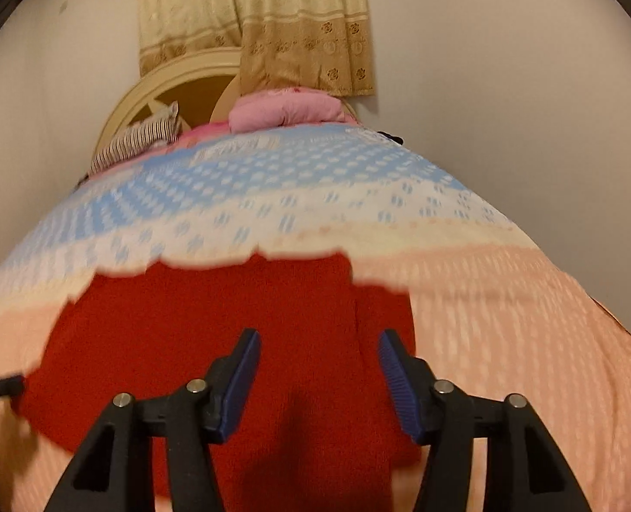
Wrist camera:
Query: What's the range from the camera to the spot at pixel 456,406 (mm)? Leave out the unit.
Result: 61
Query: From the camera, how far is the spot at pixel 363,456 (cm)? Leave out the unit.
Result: 12.7
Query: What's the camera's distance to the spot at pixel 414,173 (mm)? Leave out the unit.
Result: 534
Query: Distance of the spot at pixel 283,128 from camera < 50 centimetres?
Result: nope
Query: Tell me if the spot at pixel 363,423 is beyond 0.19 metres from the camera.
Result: nope
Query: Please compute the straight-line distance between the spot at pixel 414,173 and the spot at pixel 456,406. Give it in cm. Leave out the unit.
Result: 55.2
